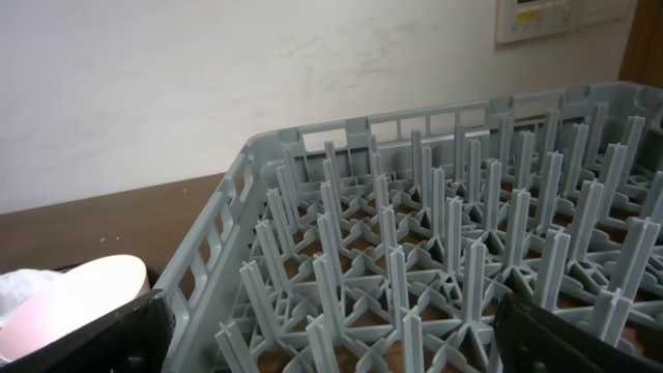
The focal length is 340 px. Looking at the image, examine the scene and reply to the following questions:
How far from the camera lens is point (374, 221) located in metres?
0.403

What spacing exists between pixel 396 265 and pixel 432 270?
93mm

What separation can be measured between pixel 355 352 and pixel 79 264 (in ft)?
1.339

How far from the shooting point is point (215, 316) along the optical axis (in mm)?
283

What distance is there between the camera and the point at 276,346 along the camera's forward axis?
27.8cm

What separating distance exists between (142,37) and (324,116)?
32.2cm

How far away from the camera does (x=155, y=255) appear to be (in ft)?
1.455

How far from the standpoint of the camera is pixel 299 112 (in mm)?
607

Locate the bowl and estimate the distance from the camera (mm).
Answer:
[71,305], 349 mm

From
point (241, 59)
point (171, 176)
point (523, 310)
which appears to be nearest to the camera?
point (523, 310)

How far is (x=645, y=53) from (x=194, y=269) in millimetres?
778

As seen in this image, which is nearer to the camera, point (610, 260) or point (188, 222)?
point (610, 260)

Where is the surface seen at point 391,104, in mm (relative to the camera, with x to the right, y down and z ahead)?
(114, -148, 611)

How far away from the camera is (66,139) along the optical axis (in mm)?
600

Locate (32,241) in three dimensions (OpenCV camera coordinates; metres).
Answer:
(-0.476, 0.091, 0.535)

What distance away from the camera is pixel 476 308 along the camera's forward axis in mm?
257

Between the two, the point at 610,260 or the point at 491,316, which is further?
the point at 610,260

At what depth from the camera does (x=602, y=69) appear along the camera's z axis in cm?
61.0
